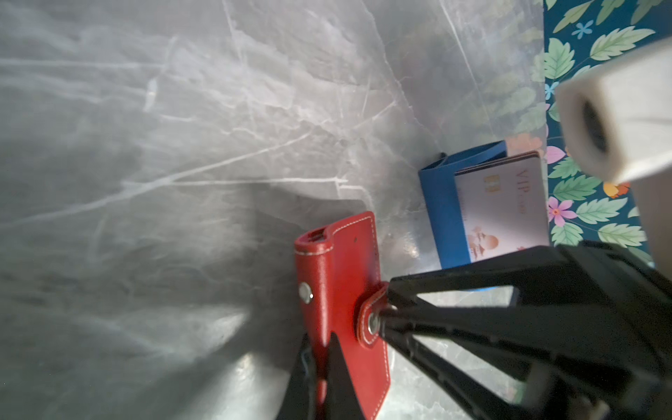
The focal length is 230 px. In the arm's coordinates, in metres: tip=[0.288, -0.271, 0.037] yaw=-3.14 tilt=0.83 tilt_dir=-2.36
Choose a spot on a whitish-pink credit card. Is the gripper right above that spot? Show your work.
Whitish-pink credit card: at (502, 203)
Where the gripper would land: (298, 324)
Offset right in the picture ≈ 0.145 m
Offset up in the picture ≈ 0.061 m
Picture right, in the arm's axes = (cos(yaw), sin(yaw)) = (cos(-3.14), sin(-3.14)) = (-1.000, -0.002)
Picture up, in the arm's axes = (-sin(yaw), cos(yaw)) = (0.002, -1.000)
Move = offset right · picture right + offset up · picture up = 0.145 · (-1.000, -0.002) + 0.061 · (0.002, -1.000) = (-0.145, -0.061) m
Target = tip + move = (0.288, -0.271) + (-0.145, -0.061) = (0.143, -0.332) m
Length of the move = √((-0.145)² + (-0.061)²) = 0.157 m
Lined up (within 0.02 m)? 0.157 ≥ 0.02, so no
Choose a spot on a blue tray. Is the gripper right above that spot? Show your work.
Blue tray: at (440, 203)
Where the gripper would land: (298, 324)
Offset right in the picture ≈ 0.121 m
Offset up in the picture ≈ 0.062 m
Picture right, in the arm's axes = (cos(yaw), sin(yaw)) = (cos(-3.14), sin(-3.14)) = (-1.000, -0.002)
Picture up, in the arm's axes = (-sin(yaw), cos(yaw)) = (0.002, -1.000)
Move = offset right · picture right + offset up · picture up = 0.121 · (-1.000, -0.002) + 0.062 · (0.002, -1.000) = (-0.121, -0.062) m
Target = tip + move = (0.288, -0.271) + (-0.121, -0.062) = (0.167, -0.333) m
Length of the move = √((-0.121)² + (-0.062)²) = 0.136 m
Lined up (within 0.02 m)? 0.136 ≥ 0.02, so no
